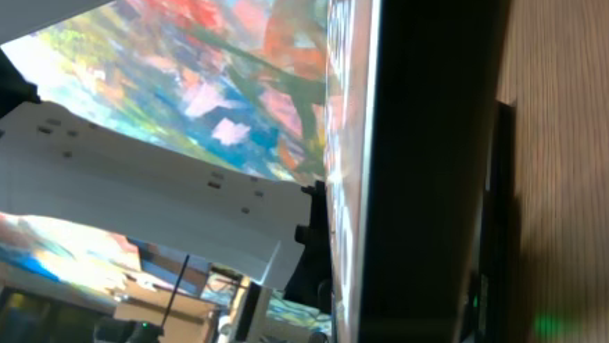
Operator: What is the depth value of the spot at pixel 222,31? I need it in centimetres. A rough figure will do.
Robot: about 110 cm
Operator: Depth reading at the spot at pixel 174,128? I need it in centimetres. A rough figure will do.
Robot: about 143 cm
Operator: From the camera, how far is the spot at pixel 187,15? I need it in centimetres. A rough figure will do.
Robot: about 109 cm
